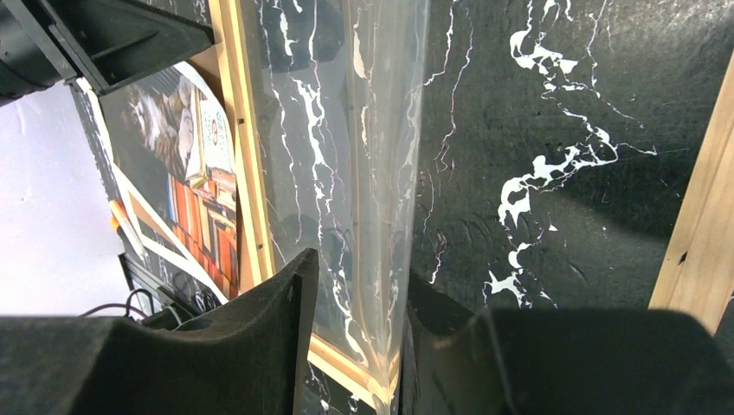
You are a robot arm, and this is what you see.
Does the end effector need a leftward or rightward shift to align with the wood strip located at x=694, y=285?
right
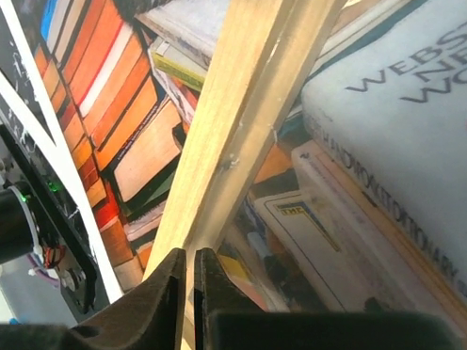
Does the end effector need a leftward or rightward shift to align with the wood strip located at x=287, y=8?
right
